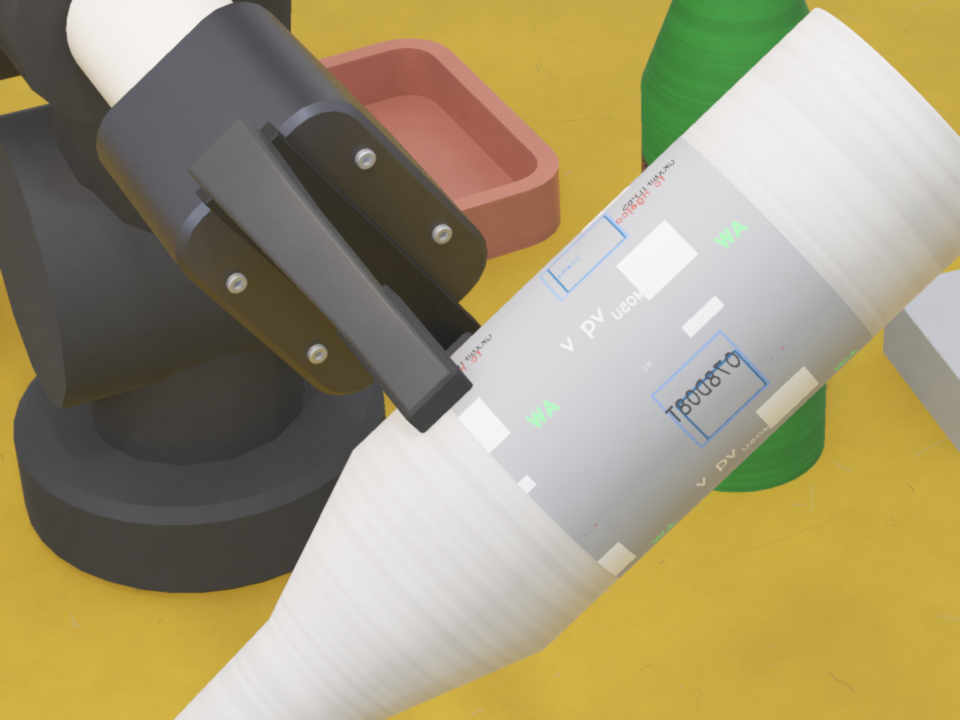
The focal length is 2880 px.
- What's the distance to the point at (407,448) from the camera position?
A. 334 millimetres
B. 184 millimetres
C. 606 millimetres
- C
- What's the distance to the point at (57,460) from the camera position?
A. 918 millimetres
B. 4266 millimetres
C. 1978 millimetres
D. 426 millimetres
- A
- What's the distance to the point at (627,167) from the camera position?
A. 1816 millimetres
B. 1112 millimetres
- B
- What's the distance to the point at (915,282) from the camera position?
A. 1109 millimetres
B. 3708 millimetres
C. 2028 millimetres
D. 607 millimetres
- D
- What's the distance to the point at (559,348) from the camera position?
A. 1247 millimetres
B. 598 millimetres
- B
- What's the distance to the point at (715,225) from the camera position?
A. 351 millimetres
B. 122 millimetres
C. 207 millimetres
D. 594 millimetres
- D
- Can you measure the point at (57,460) to the point at (725,614)?
A. 412 millimetres
B. 218 millimetres
C. 115 millimetres
- B
- Depth estimate for the point at (725,614), please.
A. 446 millimetres
B. 222 millimetres
C. 1796 millimetres
D. 895 millimetres
- D
